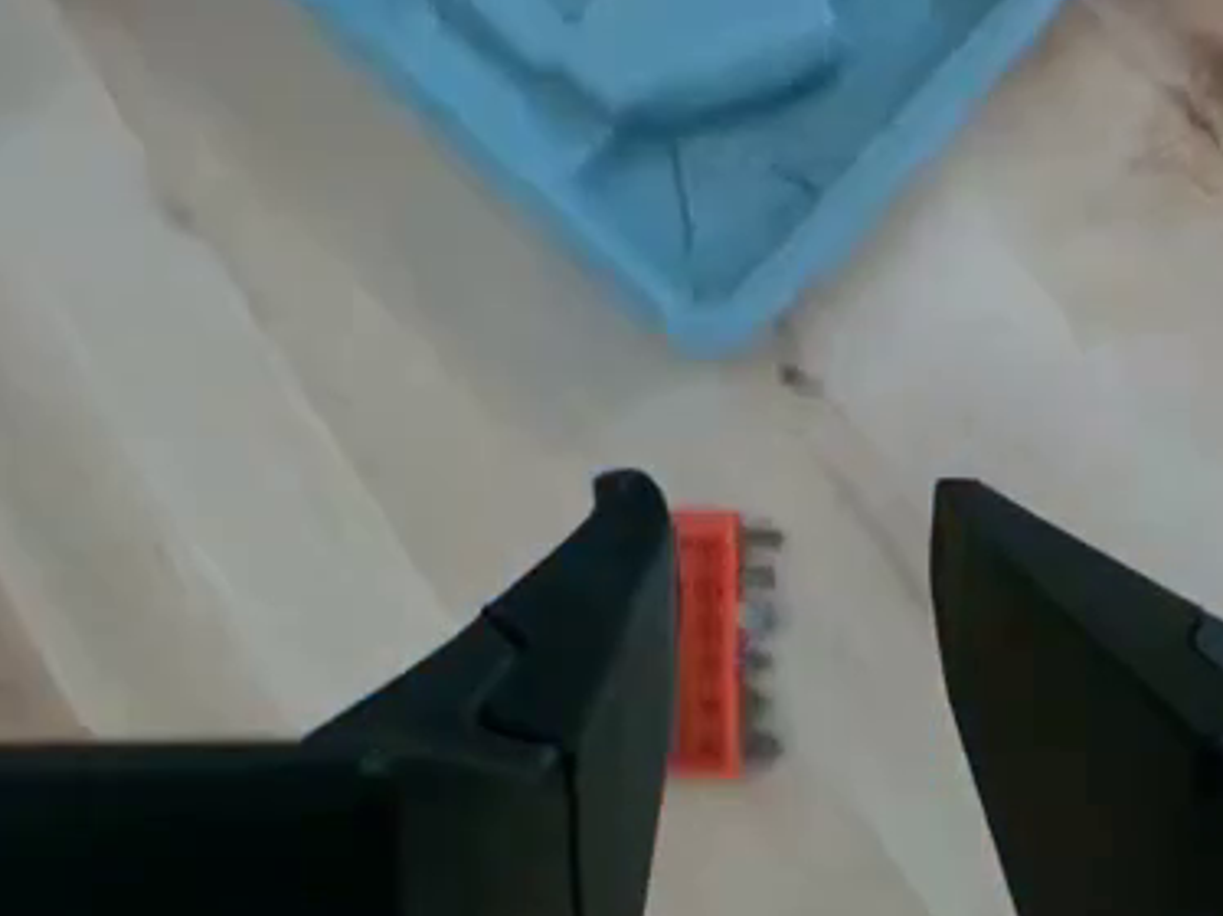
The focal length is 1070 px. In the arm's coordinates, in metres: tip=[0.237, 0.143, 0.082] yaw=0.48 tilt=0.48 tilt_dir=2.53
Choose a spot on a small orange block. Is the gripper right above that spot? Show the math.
Small orange block: pixel (711, 642)
Spot straight below the gripper: (895, 483)
Error right in the image ≈ -0.033 m
Error up in the image ≈ -0.029 m
Image right, in the arm's axes = (cos(yaw), sin(yaw)) = (cos(0.48), sin(0.48)) = (0.887, 0.462)
Image up, in the arm's axes = (-sin(yaw), cos(yaw)) = (-0.462, 0.887)
Move = error right * image right + error up * image up = -0.033 * (0.887, 0.462) + (-0.029) * (-0.462, 0.887) = (-0.016, -0.041) m
Goal = tip + move = (0.237, 0.143) + (-0.016, -0.041) = (0.221, 0.102) m
Length of the move = sqrt((-0.016)^2 + (-0.041)^2) = 0.044 m
Lined up (within 0.02 m)? 0.044 >= 0.02, so no
